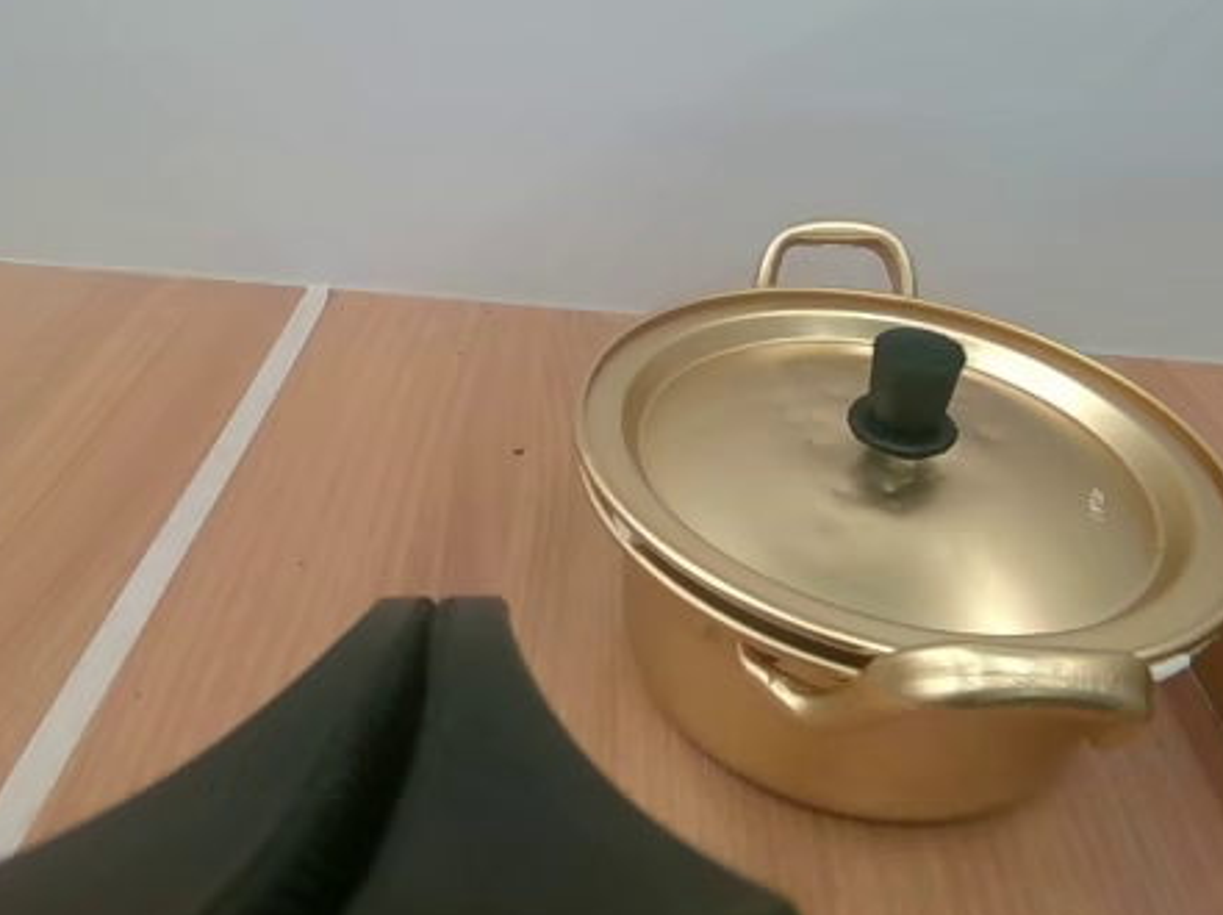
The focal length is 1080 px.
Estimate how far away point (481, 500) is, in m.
0.374
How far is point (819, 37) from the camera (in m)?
0.427
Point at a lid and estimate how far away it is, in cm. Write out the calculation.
Position in the image: (969, 481)
Edge pixels: (647, 320), (1183, 650)
Size in the image = sqrt((1183 - 647)^2 + (650 - 320)^2) = 629 px
Physical size ≈ 16.9 cm
Depth = focal length * physical size / size in the image = 1080 * 16.9 / 629 = 29.0 cm
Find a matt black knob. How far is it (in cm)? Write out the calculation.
Position in the image: (899, 420)
Edge pixels: (899, 455), (913, 328)
Size in the image = sqrt((913 - 899)^2 + (455 - 328)^2) = 128 px
Physical size ≈ 3.3 cm
Depth = focal length * physical size / size in the image = 1080 * 3.3 / 128 = 27.8 cm
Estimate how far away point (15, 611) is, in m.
0.313
